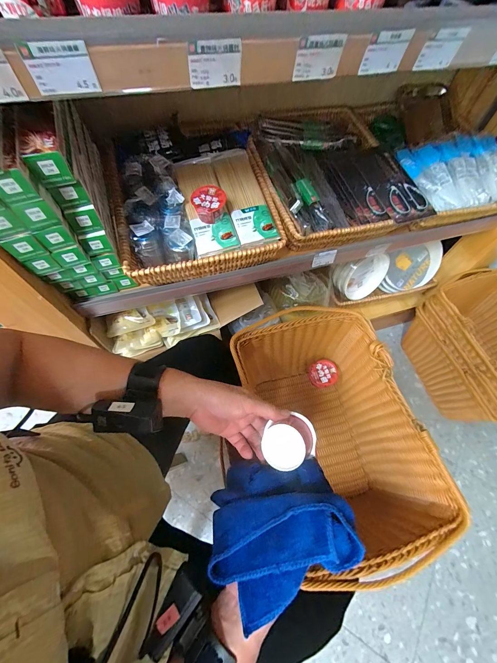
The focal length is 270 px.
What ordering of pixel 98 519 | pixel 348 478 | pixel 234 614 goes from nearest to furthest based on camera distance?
1. pixel 234 614
2. pixel 98 519
3. pixel 348 478

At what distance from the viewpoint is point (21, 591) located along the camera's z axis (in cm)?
16.8

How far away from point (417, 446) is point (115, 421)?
0.561 meters

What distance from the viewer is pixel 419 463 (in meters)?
0.537

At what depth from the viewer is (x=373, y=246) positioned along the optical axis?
2.316 feet

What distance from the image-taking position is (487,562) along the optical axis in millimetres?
852

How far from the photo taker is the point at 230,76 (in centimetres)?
31.3

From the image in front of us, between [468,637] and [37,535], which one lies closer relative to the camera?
[37,535]

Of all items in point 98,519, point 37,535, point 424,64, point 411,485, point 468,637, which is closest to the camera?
point 37,535

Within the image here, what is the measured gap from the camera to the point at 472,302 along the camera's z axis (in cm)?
107.1

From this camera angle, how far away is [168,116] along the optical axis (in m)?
0.601

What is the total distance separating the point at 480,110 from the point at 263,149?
2.190ft

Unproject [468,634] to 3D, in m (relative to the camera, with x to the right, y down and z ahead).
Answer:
(0.636, 0.878, 0.768)

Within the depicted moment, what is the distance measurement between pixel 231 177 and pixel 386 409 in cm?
64.5

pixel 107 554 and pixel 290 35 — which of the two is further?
pixel 290 35

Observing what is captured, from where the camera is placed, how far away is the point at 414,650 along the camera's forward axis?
74.5 cm

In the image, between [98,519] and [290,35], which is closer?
[98,519]

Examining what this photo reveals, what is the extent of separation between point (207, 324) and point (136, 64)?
55.8 cm

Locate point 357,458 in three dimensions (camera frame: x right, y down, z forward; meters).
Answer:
(0.290, 0.338, 0.708)

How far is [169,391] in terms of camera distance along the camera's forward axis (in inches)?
12.27

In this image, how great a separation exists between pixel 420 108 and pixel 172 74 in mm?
1033

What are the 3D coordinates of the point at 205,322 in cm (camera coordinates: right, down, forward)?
(-12.3, -2.7, 76.0)

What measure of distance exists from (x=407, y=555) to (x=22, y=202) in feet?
2.515
